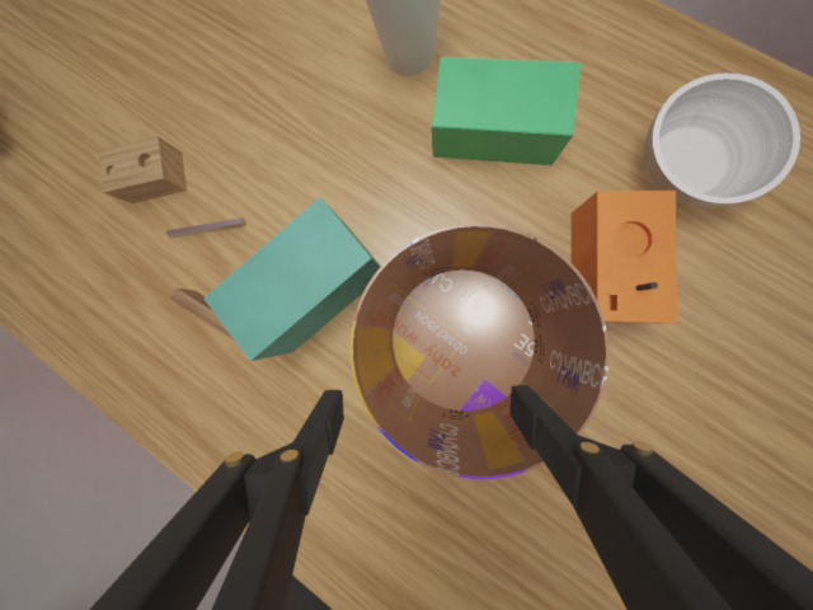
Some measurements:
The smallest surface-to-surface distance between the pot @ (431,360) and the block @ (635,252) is 2.6 cm.
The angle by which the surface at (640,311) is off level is 0 degrees.
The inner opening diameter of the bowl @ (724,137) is 9.1 cm.
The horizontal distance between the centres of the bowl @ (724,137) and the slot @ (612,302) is 15.0 cm.
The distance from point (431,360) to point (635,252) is 17.8 cm.
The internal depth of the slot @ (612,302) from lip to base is 1.0 cm.
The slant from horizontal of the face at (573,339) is 87 degrees.
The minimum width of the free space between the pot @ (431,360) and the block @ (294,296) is 2.1 cm.
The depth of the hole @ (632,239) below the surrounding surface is 0.5 cm.
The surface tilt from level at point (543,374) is 82 degrees.
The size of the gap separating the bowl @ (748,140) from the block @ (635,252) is 0.8 cm.
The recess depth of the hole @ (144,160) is 0.7 cm.
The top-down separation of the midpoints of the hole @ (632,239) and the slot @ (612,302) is 4.9 cm.
